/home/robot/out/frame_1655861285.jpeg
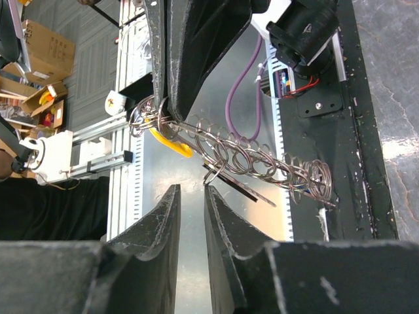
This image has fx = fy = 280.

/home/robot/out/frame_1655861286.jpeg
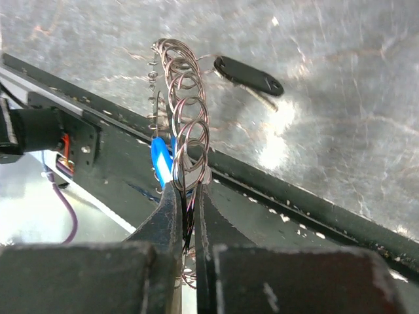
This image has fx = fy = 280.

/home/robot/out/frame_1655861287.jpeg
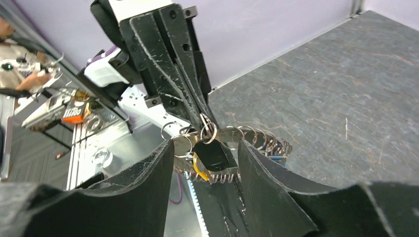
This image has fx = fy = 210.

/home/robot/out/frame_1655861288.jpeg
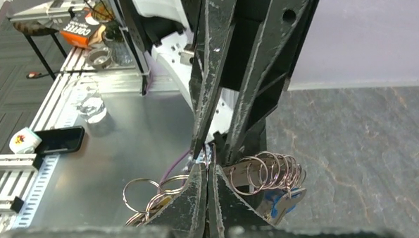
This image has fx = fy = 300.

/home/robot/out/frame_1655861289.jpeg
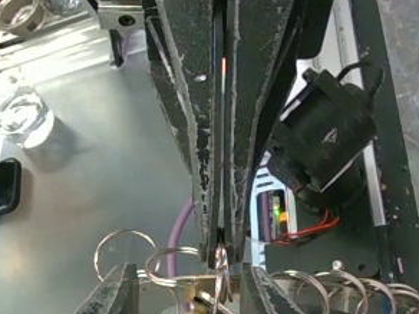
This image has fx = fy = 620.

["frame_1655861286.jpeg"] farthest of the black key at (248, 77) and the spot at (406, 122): black key at (248, 77)
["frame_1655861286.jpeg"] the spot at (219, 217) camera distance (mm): 98
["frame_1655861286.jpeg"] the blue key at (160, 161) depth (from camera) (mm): 153
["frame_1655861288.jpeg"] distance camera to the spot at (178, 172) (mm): 663
